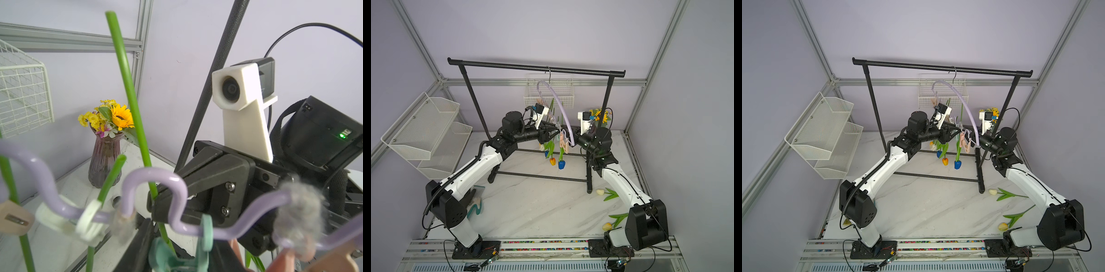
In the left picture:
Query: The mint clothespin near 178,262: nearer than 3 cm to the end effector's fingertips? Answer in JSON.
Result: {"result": true}
